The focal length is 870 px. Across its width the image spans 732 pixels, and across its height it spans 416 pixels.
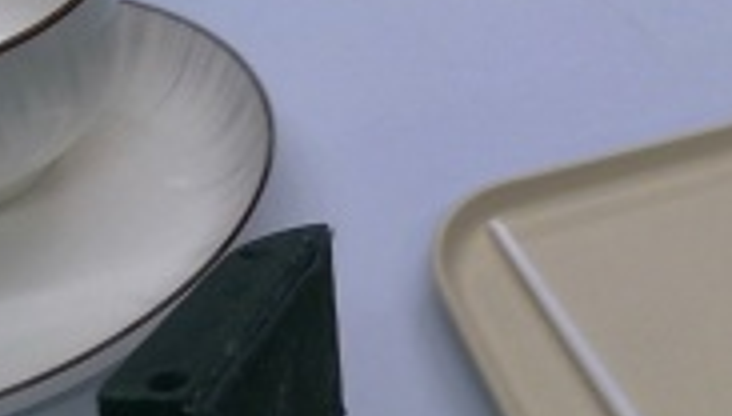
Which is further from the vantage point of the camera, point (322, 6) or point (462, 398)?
point (322, 6)

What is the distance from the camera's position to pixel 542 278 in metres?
0.26

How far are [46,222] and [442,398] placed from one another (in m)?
0.13

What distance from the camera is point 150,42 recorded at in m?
0.31

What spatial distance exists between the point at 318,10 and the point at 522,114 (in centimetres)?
10.6

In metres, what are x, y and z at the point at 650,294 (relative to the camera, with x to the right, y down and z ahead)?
(0.085, 0.026, 0.249)

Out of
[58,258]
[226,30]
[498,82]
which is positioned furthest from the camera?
[226,30]

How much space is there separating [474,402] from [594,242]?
0.07m

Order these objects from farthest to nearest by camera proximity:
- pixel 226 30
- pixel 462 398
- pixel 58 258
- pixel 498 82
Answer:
1. pixel 226 30
2. pixel 498 82
3. pixel 58 258
4. pixel 462 398

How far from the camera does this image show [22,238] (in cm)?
27.4

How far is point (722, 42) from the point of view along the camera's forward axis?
350 mm

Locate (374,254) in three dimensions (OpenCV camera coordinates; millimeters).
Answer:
(4, 14, 271)

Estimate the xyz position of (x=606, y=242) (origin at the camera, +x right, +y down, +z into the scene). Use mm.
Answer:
(76, 11, 265)

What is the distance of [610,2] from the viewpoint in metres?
0.38

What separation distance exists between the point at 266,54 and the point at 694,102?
16.7cm

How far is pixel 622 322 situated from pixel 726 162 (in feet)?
0.28

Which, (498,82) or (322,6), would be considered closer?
(498,82)

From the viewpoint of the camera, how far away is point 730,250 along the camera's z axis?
26.1 centimetres

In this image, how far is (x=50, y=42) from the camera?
0.24m

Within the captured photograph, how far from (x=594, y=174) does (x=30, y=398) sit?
173 mm

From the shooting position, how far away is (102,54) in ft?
0.85

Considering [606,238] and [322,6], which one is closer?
[606,238]

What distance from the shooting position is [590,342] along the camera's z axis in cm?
23.8
